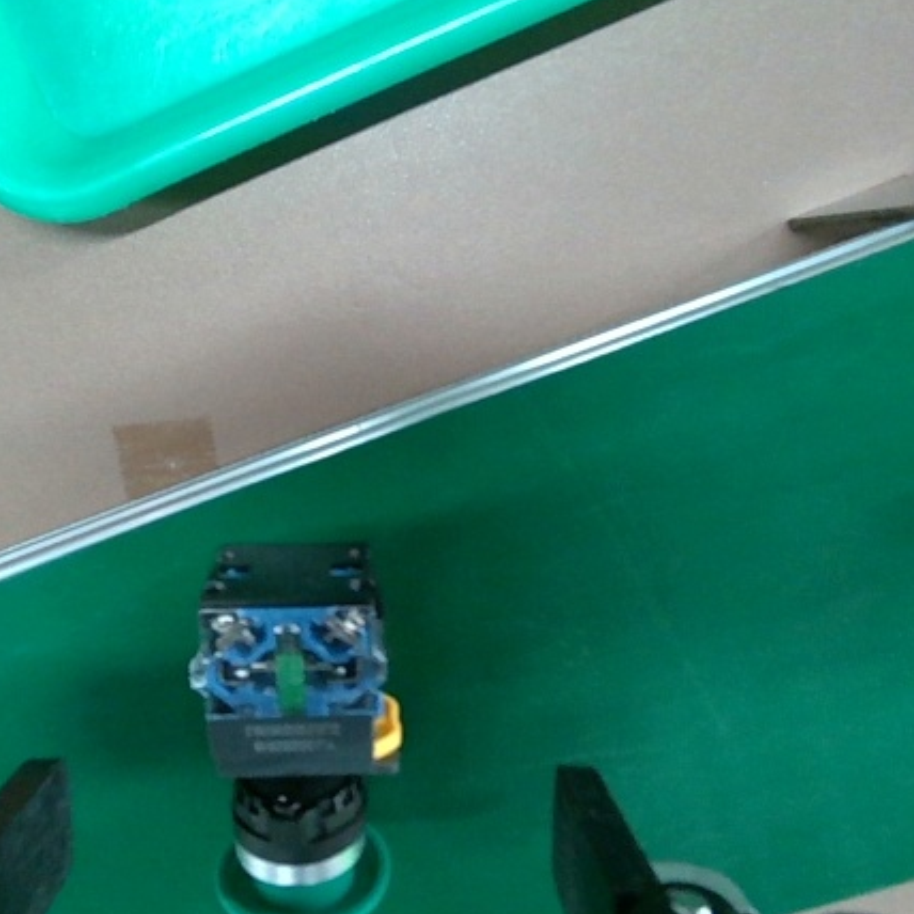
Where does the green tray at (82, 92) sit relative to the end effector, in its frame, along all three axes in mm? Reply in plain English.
To touch the green tray at (82, 92), the robot must shift its gripper 66 millimetres left, 157 millimetres up and 73 millimetres forward.

